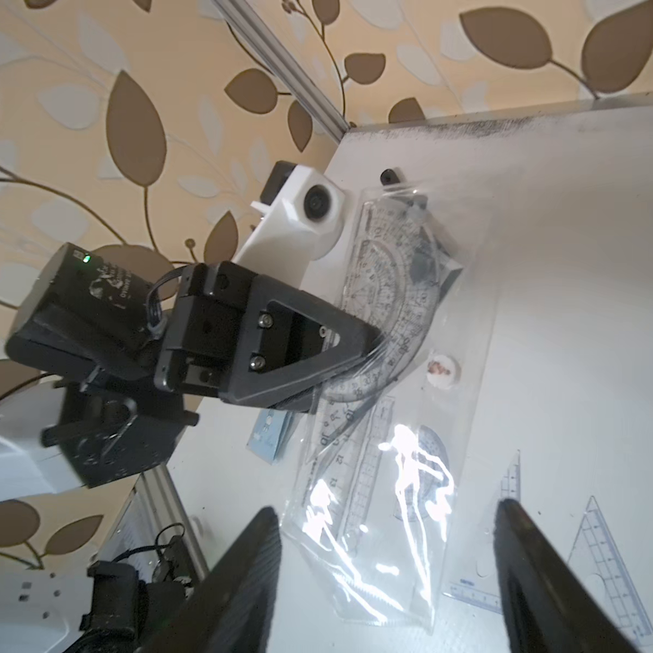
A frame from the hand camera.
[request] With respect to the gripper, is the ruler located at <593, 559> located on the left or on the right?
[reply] I'm going with right.
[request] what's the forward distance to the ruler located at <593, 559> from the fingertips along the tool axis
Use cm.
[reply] Estimated 10.6 cm.
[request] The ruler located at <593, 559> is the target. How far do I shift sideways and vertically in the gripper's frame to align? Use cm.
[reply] Go 15.6 cm to the right and 17.9 cm down.
